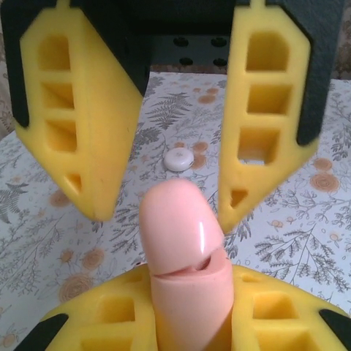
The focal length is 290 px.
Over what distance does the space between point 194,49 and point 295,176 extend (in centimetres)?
34.7

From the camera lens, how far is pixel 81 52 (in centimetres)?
8.1

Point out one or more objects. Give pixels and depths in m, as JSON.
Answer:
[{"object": "charging case", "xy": [186, 249], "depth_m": 0.064}]

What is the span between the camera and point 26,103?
0.087 meters

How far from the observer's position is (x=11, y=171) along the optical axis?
1.779 ft

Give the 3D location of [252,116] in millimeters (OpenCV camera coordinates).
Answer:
(20, -16, 74)

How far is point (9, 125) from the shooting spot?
67.1 centimetres

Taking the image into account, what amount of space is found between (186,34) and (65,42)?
5.2 centimetres

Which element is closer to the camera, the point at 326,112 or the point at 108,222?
the point at 108,222

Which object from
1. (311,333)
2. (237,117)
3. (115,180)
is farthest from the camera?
(115,180)

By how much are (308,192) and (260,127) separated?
0.360 m

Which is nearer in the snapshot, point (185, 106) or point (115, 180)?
point (115, 180)

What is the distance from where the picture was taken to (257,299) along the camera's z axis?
0.224 ft

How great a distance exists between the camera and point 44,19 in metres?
0.081

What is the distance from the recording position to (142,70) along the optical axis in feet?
0.430

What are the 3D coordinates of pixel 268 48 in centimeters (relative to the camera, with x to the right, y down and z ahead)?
(2.5, -3.4, 7.5)

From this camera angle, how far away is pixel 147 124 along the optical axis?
595mm

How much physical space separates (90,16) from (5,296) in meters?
0.371
